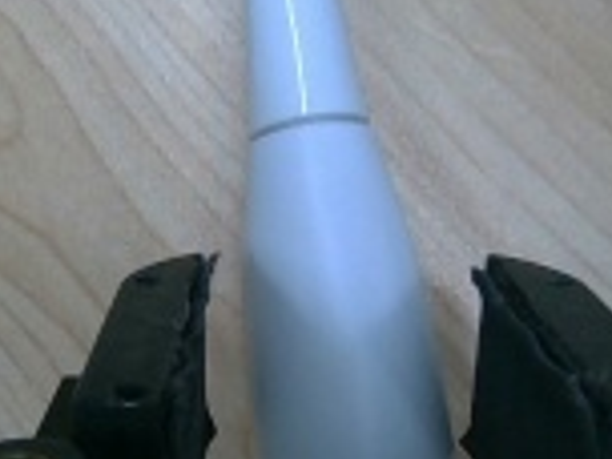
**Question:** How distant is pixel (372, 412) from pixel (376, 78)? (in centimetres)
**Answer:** roughly 5.7 centimetres

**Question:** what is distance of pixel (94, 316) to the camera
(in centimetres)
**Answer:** roughly 12.3 centimetres

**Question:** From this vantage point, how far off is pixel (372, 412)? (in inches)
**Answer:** roughly 3.5 inches

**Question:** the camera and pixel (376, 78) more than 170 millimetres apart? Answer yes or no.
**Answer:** no

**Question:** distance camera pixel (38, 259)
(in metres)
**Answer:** roughly 0.124 metres

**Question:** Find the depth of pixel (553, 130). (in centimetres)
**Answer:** roughly 12.8 centimetres

